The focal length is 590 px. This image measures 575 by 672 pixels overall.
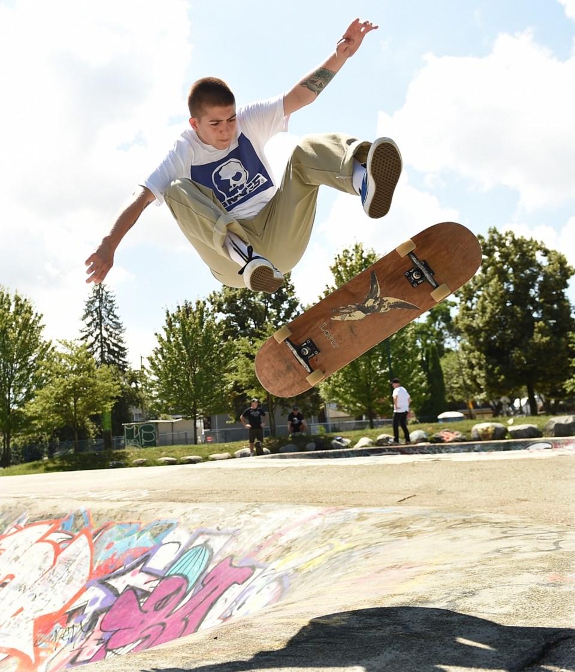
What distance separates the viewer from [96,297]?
5947cm

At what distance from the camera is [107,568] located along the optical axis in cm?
727

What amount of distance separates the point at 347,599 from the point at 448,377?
2228 inches

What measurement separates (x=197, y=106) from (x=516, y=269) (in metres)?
30.1

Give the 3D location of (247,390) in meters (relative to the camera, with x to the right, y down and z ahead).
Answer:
(-1.85, 2.53, 27.27)

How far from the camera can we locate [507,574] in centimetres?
272

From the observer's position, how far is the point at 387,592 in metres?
2.84

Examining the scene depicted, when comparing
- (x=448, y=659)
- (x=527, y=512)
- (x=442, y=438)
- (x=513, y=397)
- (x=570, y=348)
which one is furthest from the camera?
(x=513, y=397)

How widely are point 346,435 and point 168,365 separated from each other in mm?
11194

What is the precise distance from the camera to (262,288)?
4051 millimetres

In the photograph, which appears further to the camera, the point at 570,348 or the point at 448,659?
the point at 570,348

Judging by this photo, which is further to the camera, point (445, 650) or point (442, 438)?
point (442, 438)

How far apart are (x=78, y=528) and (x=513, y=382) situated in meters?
25.8

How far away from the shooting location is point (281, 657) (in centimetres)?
200

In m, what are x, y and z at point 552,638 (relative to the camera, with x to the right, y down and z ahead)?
(0.84, 0.96, 1.86)

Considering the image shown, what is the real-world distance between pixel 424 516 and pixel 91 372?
23.5m

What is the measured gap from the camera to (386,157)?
3.65 metres

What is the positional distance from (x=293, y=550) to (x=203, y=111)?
389 centimetres

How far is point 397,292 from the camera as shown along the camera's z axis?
473 cm

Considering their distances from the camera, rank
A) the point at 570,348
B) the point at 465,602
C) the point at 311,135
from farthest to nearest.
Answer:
1. the point at 570,348
2. the point at 311,135
3. the point at 465,602

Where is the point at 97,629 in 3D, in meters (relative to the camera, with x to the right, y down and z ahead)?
(-2.00, 3.11, 6.20)

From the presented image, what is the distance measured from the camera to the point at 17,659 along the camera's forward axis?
22.0 ft

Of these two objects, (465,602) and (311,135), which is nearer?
(465,602)
